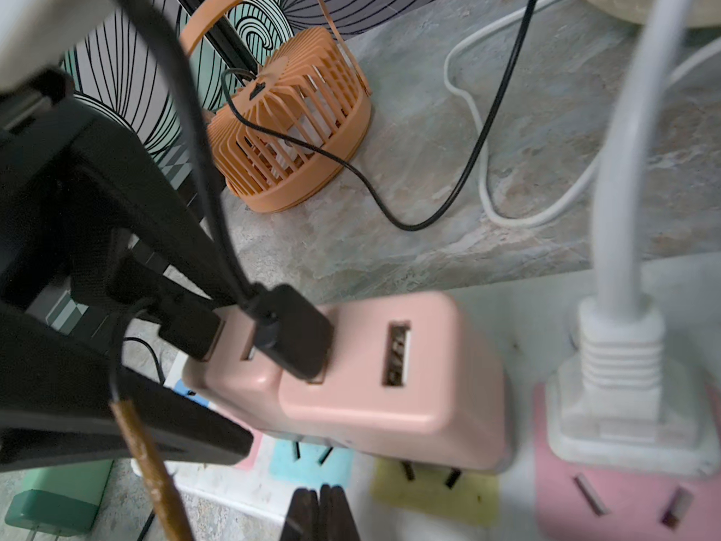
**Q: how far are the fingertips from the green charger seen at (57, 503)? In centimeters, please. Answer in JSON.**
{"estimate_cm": 21.0}

